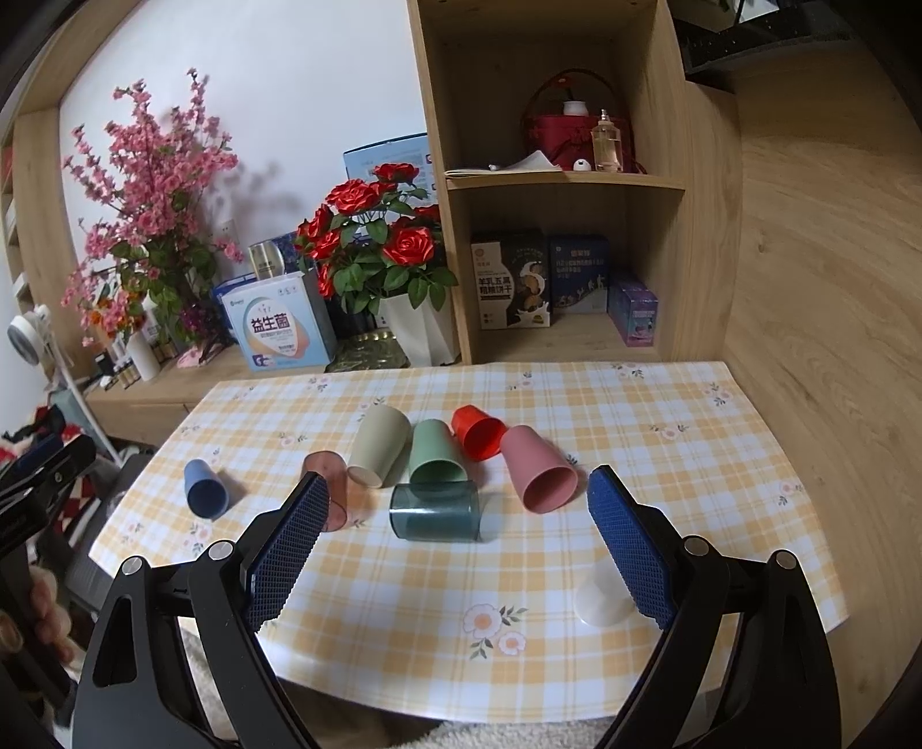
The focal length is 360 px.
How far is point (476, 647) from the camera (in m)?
0.275
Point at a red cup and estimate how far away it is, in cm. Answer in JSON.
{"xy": [479, 432], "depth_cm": 48.8}
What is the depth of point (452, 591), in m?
0.332
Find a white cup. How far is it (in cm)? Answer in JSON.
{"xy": [603, 594], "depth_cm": 29.9}
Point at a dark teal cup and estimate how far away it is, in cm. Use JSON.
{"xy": [435, 511], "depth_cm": 35.9}
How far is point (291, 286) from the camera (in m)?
0.744
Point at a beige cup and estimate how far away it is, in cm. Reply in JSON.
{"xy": [378, 444], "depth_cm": 46.7}
